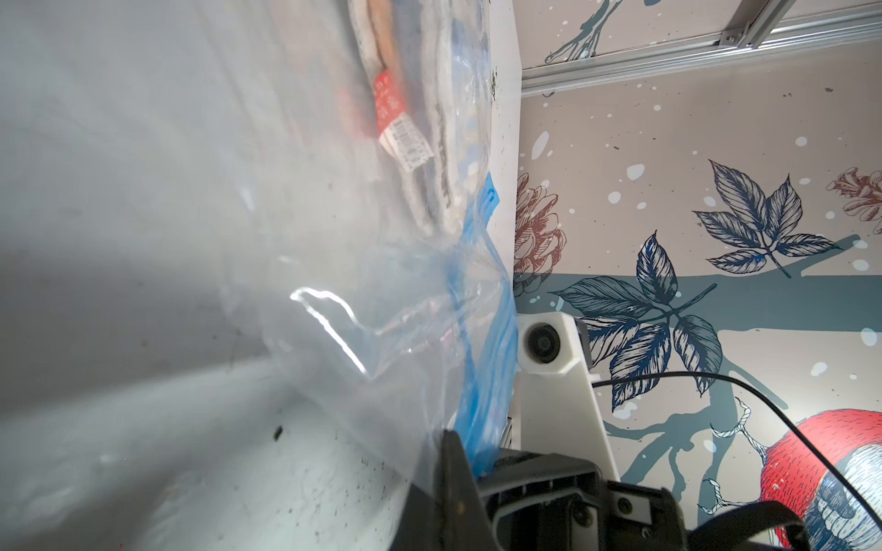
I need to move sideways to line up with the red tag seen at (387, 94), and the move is 21 mm to the left.
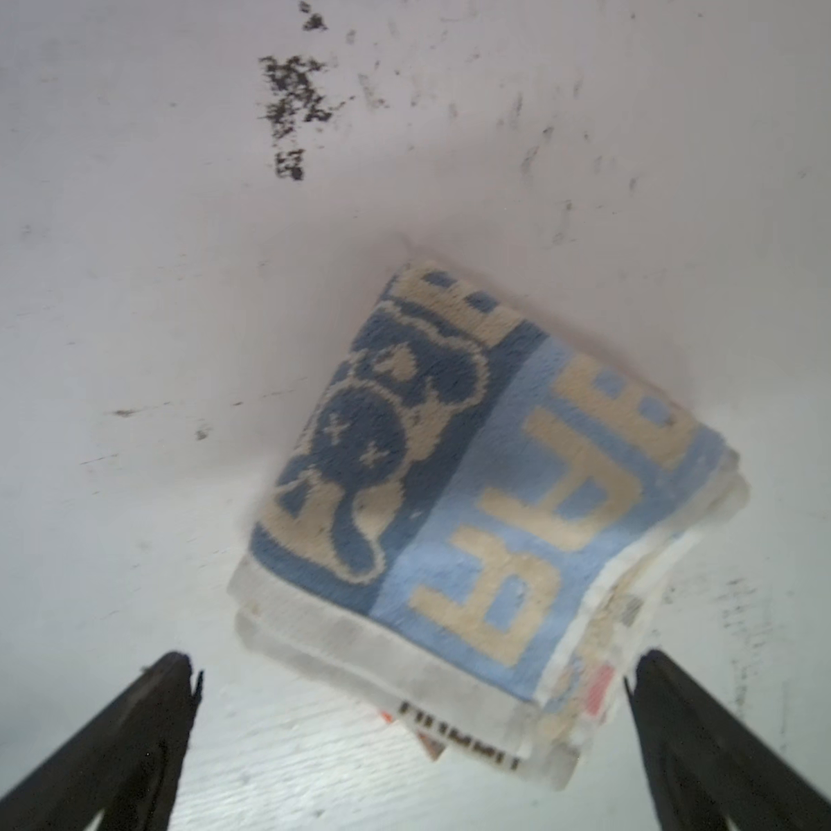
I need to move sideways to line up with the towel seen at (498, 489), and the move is 26 mm to the right.
